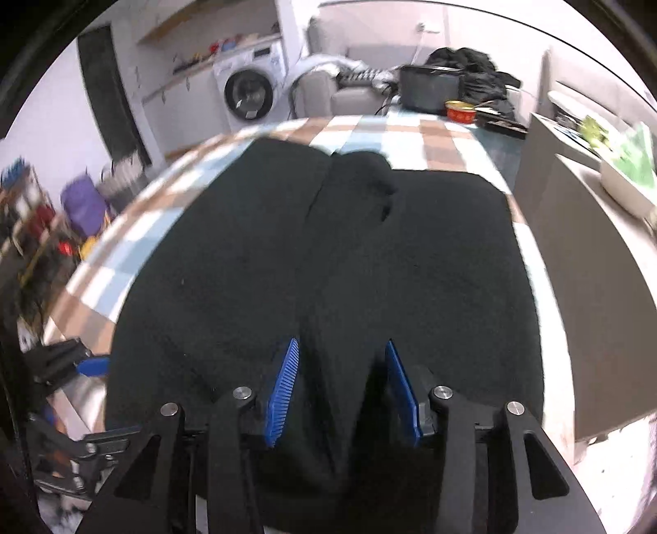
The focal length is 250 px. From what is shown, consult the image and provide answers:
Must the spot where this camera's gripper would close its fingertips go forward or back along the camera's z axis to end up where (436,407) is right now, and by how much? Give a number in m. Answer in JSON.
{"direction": "back", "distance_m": 0.060}

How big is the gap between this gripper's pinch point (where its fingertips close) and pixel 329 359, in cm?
0.7

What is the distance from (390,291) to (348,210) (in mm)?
96

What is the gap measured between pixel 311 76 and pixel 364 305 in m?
1.786

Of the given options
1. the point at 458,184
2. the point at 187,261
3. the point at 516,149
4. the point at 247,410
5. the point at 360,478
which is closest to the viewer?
the point at 247,410

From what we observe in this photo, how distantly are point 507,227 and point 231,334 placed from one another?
24.1 cm

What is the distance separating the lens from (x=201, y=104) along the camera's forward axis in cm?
177.6

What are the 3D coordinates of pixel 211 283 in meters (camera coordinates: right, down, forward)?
(-0.093, 0.000, 0.171)

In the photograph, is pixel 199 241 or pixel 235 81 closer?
pixel 199 241

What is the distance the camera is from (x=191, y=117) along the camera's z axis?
1.907m

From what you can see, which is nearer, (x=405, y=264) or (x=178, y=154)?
(x=405, y=264)

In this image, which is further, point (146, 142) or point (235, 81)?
point (146, 142)

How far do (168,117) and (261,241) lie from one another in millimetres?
3150

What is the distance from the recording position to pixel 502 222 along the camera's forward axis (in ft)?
0.638

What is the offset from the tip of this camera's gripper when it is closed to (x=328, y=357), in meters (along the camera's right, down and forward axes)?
(-0.006, 0.003, 0.003)

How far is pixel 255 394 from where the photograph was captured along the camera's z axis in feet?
0.243

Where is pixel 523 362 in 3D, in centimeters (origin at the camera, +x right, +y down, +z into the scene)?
(11.0, 4.6, 11.4)

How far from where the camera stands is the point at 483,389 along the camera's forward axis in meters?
0.112

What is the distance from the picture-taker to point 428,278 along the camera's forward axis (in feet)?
0.538

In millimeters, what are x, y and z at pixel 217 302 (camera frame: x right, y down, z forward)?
(-83, 14, 162)

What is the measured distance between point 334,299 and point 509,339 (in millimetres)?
115

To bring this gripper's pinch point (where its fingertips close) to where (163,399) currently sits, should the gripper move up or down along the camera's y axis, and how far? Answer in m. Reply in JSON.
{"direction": "down", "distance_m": 0.036}

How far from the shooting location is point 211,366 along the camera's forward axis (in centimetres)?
13.2

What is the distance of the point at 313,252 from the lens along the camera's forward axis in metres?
0.190

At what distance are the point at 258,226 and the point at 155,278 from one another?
102 millimetres

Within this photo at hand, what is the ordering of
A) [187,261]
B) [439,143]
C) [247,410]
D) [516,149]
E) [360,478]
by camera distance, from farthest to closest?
[516,149] > [439,143] > [187,261] > [360,478] > [247,410]

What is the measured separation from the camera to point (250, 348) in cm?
14.0
